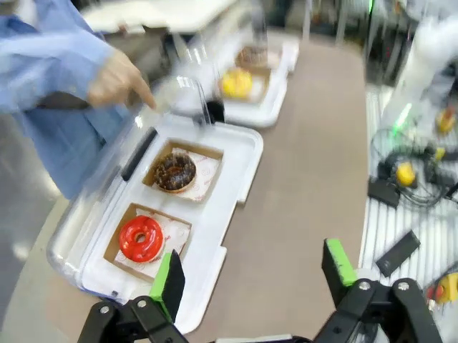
1. Does a 6 centimeters opening suffice to grasp the chocolate donut across its width?
No
